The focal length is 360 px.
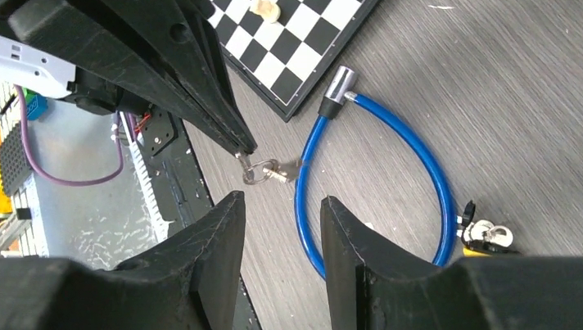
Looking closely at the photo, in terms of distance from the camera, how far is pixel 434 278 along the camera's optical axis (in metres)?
0.042

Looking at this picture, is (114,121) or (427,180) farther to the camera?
(114,121)

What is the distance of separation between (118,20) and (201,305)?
0.399ft

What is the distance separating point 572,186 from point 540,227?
0.043 m

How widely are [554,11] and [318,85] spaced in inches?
9.35

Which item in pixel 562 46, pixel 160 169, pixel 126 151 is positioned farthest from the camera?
pixel 126 151

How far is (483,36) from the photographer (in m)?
0.341

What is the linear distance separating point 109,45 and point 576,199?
0.357 m

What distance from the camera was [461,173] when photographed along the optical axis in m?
0.343

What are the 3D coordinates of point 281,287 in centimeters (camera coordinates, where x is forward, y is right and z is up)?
(44.0, -1.3, -15.2)

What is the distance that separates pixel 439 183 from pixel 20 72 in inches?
19.41

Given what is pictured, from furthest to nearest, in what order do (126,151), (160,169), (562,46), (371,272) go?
(126,151), (160,169), (562,46), (371,272)

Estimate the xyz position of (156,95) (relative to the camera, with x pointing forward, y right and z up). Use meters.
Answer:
(0.166, -0.064, 0.033)

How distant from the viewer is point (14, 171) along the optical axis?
2.695ft

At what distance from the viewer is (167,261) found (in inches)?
3.03

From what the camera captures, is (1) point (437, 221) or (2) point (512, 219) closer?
(2) point (512, 219)

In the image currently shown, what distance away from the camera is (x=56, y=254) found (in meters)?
0.723

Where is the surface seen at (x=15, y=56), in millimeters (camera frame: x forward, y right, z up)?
(413, -328, 128)

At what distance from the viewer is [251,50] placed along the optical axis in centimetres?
46.5

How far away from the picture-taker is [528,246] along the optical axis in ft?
1.019

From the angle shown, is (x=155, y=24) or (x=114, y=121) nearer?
(x=155, y=24)

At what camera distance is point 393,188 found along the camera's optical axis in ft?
1.237

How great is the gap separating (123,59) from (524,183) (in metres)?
0.332
